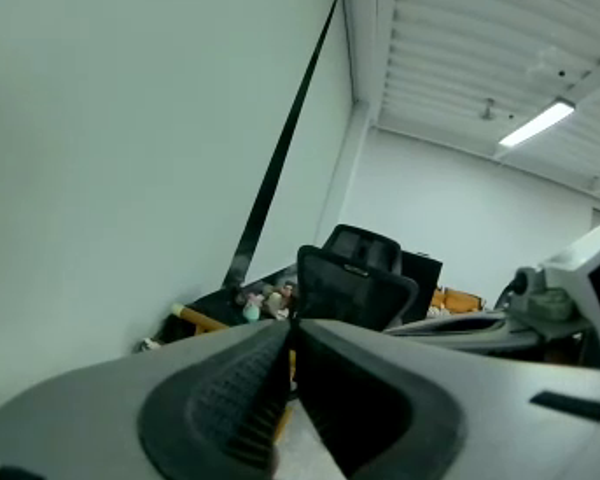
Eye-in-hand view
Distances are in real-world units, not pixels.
distance between the point at 394,298 and the point at 233,70 ... 1050 millimetres.
estimated 3D distance, the point at 244,65 to the point at 467,163 ... 4014 millimetres.
true distance the point at 389,97 to the point at 382,268 ... 3027 millimetres.
the point at 467,163 z distance from camera ... 3576 millimetres.
the point at 389,97 camera depth ... 3142 millimetres.
nearer to lens (the point at 457,261 / the point at 394,298) ... The point at 394,298.
the point at 244,65 depth from viewpoint ... 749 millimetres.
